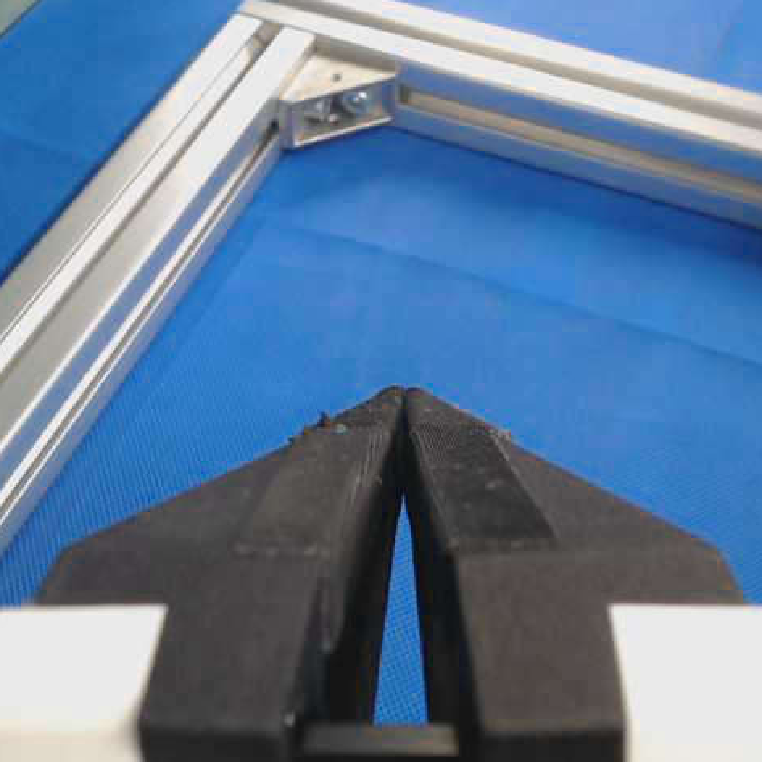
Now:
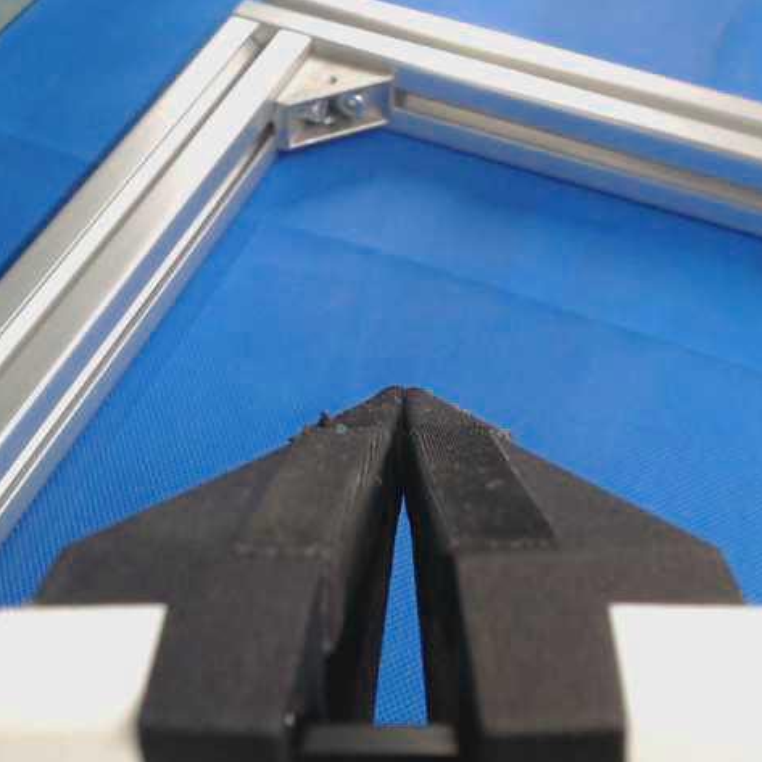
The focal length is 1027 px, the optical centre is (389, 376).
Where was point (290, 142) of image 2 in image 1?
[295, 140]
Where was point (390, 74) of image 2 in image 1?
[394, 72]
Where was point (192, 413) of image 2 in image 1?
[196, 414]
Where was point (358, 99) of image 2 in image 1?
[362, 96]
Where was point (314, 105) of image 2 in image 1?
[318, 103]
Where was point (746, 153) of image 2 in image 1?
[753, 148]
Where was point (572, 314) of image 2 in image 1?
[578, 312]
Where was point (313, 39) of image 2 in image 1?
[316, 37]
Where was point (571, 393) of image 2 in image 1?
[577, 392]
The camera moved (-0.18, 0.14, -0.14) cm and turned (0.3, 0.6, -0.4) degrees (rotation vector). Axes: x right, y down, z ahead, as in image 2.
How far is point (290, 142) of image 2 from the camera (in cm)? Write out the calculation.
In image 1: (295, 140)
Lens distortion: small
With the camera's turn undone = (295, 140) rotated by (-0.3, -0.6, 0.4) degrees = (286, 145)
Parallax in x = 286 - 290 = -4 px, too small to triangulate
Estimated depth ≈ 34.3 cm
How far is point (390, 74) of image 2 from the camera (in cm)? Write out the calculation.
In image 1: (394, 72)
Lens distortion: small
With the camera's turn undone = (394, 72) rotated by (-0.3, -0.6, 0.4) degrees = (385, 78)
Parallax in x = 385 - 390 = -5 px, too small to triangulate
Estimated depth ≈ 34.7 cm
